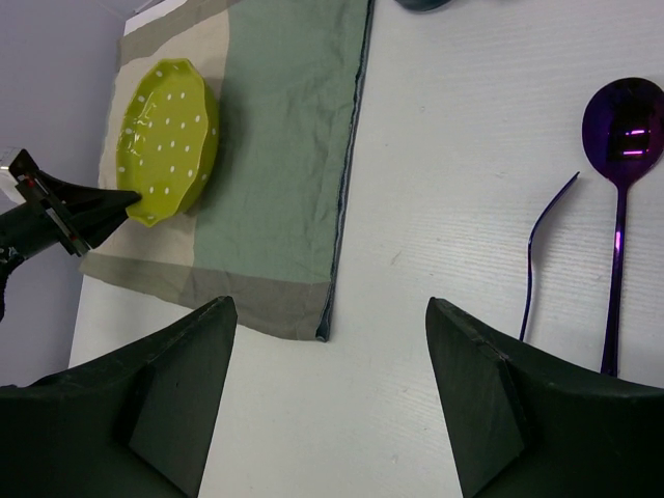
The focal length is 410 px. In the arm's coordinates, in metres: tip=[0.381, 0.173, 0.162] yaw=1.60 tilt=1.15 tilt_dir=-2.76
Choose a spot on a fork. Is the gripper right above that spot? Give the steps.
Fork: pixel (529, 259)
Where the gripper would land: (481, 310)
Gap right in the image ≈ 0.034 m
Gap up in the image ≈ 0.031 m
Image right, in the arm's axes = (cos(yaw), sin(yaw)) = (cos(1.60), sin(1.60)) = (-0.029, 1.000)
Image up, in the arm's axes = (-sin(yaw), cos(yaw)) = (-1.000, -0.029)
Move = gap right × image right + gap up × image up = 0.034 × (-0.029, 1.000) + 0.031 × (-1.000, -0.029) = (-0.032, 0.033) m
Goal = tip + move = (0.381, 0.173) + (-0.032, 0.033) = (0.349, 0.206) m
Distance to move = √((-0.032)² + 0.033²) = 0.046 m
Lined up (within 0.02 m)? 0.046 ≥ 0.02, so no
